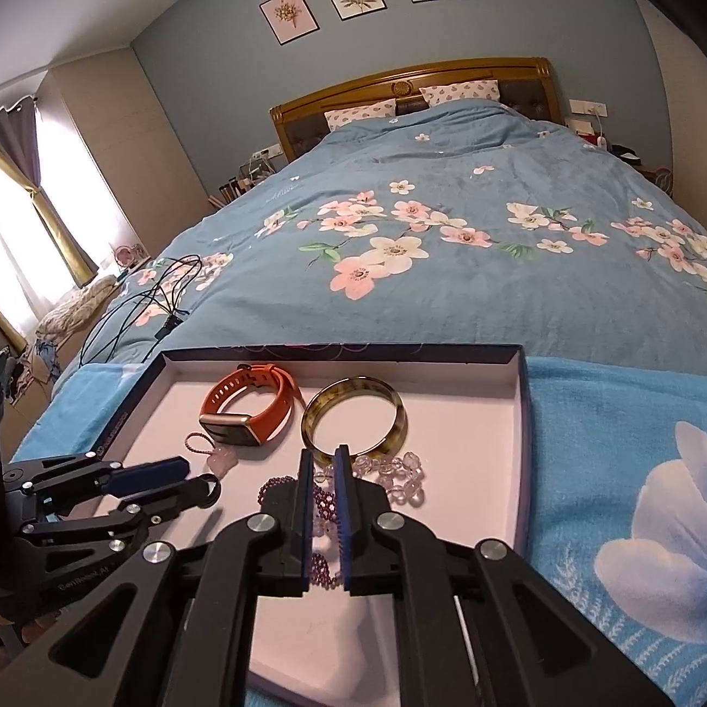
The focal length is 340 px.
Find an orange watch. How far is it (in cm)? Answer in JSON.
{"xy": [228, 428], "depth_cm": 20.4}
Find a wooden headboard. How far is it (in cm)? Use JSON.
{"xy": [301, 111], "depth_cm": 165.9}
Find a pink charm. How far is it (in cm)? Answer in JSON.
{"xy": [222, 460], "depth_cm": 21.0}
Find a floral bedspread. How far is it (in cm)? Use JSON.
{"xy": [460, 222], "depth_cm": 51.8}
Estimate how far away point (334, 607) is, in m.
0.128
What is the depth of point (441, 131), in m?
1.140
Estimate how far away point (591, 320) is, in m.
0.267
